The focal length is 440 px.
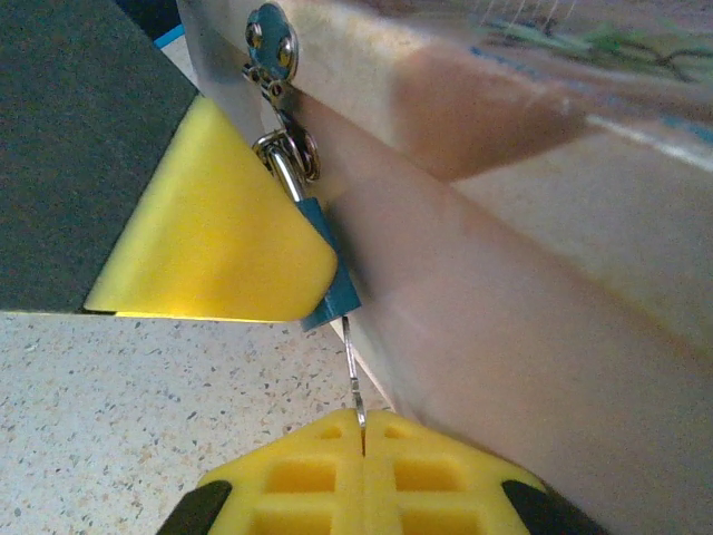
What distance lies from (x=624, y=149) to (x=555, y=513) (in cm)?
4.6

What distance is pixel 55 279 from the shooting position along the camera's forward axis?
61 millimetres

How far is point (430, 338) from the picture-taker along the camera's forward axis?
8.4 centimetres

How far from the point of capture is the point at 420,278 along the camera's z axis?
7.8 centimetres

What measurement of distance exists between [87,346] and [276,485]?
213 mm

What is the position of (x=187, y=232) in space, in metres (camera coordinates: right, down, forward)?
(-0.026, -0.006, 0.068)

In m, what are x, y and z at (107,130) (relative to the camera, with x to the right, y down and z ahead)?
(-0.037, -0.021, 0.064)

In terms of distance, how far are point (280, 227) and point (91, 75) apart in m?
0.036

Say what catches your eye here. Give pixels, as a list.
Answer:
- key (353, 379)

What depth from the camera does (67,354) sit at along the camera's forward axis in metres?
0.236

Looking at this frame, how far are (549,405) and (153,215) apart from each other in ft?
0.211

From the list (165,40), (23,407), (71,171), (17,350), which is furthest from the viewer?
(165,40)

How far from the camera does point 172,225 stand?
0.216 ft

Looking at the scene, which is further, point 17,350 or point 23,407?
point 17,350

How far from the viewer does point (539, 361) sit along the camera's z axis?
61mm

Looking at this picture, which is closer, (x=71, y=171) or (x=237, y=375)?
(x=71, y=171)

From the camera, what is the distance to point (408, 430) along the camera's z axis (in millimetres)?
81

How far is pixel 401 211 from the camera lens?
7.5cm
